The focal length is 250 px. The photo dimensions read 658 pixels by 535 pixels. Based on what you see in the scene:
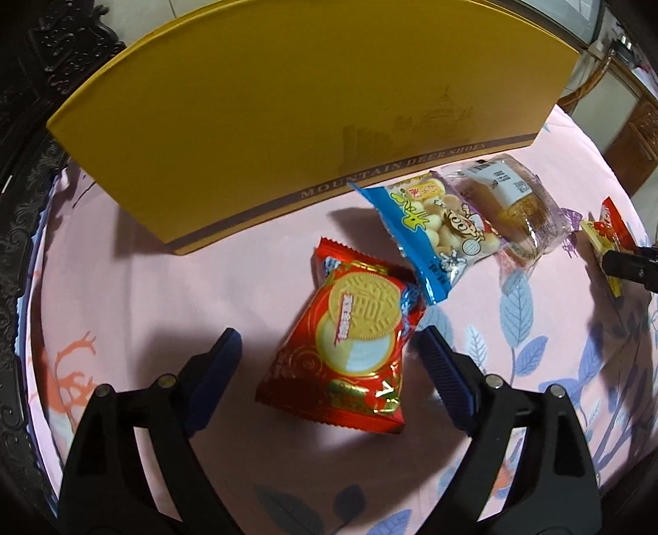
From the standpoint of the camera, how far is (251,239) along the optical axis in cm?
14.7

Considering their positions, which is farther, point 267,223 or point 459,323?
point 267,223

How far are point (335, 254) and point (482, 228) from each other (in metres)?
0.082

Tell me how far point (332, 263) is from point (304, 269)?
23 mm

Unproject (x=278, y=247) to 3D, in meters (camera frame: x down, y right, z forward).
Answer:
(-0.008, -0.029, 0.144)

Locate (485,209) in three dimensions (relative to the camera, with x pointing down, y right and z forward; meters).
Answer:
(-0.031, 0.094, 0.128)

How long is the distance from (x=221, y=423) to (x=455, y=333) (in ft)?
0.440

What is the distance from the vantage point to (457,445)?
0.093 meters

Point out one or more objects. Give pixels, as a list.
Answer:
- clear-wrapped cake (506, 202)
- red biscuit packet (350, 350)
- closed yellow shoe box (288, 111)

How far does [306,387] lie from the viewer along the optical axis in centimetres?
9.4

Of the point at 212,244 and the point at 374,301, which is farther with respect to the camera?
the point at 212,244

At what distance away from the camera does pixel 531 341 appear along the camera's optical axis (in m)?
0.110

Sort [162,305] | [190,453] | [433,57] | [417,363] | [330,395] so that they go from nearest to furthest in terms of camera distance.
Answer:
[190,453], [433,57], [330,395], [417,363], [162,305]

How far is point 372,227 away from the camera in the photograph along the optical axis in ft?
0.474

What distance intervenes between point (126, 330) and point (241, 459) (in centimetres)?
11.5

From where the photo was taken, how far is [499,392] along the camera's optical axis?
0.202 feet

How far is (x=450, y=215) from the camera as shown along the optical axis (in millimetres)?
124

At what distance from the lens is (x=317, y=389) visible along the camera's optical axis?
0.093 m
